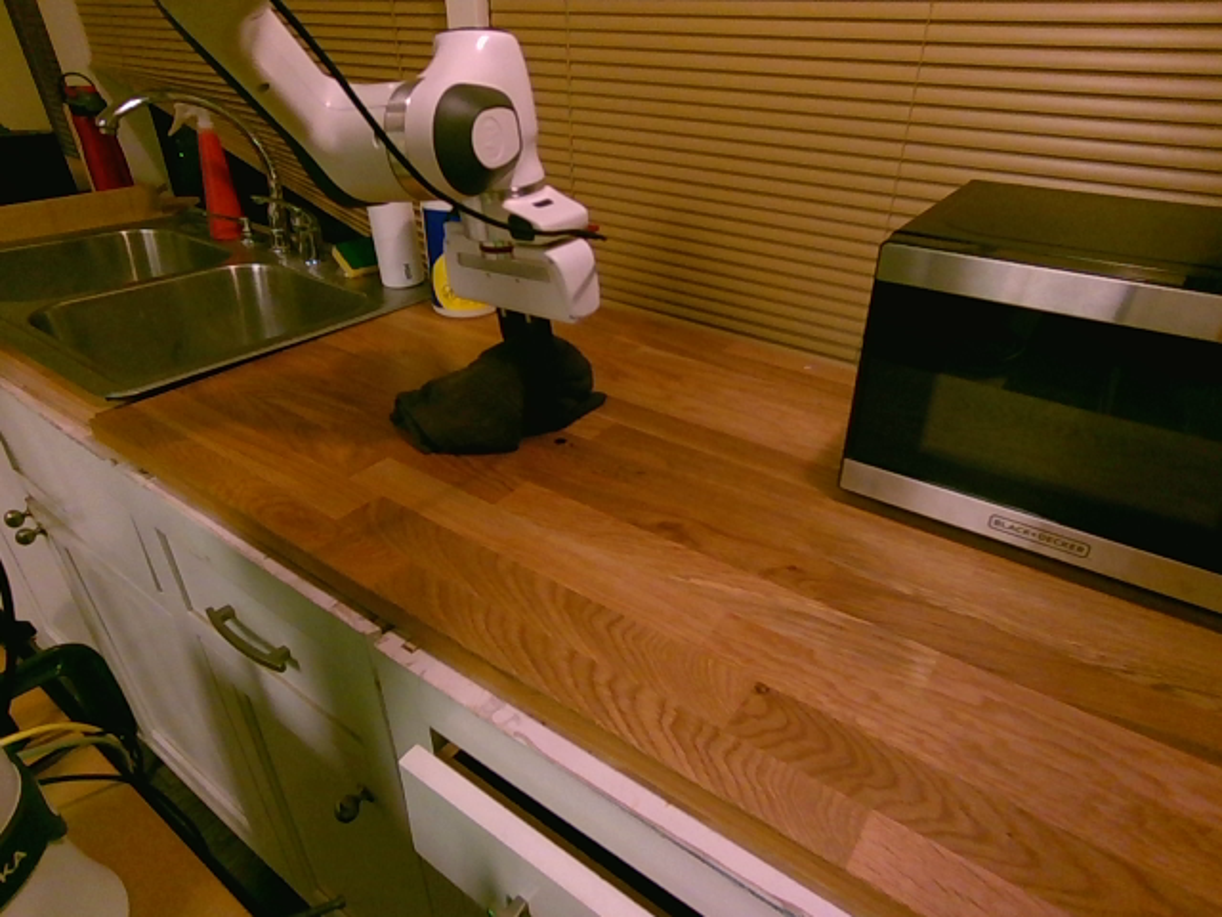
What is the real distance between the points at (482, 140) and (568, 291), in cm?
15.0
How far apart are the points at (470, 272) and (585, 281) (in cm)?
15.4
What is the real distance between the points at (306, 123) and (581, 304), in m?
0.27
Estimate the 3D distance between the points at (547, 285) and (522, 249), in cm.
4.0
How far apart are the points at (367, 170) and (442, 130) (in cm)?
8.1
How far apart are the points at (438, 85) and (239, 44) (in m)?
0.14
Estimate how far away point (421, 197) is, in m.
0.63
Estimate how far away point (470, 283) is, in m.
0.80
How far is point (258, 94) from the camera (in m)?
0.56
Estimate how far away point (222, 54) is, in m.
0.51
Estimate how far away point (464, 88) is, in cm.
58.3
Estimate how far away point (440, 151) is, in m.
0.58
